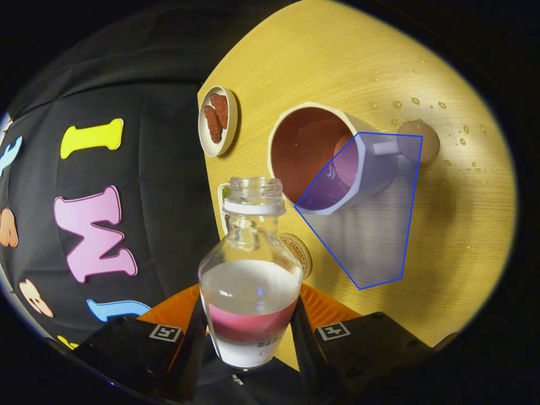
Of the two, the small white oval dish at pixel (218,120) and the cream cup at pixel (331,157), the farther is the small white oval dish.
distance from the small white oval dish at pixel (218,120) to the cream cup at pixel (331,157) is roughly 0.332 m
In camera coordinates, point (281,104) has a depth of 0.245 m.
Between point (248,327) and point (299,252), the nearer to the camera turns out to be point (248,327).
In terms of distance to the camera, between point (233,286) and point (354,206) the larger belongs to point (354,206).
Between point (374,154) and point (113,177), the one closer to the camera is point (374,154).
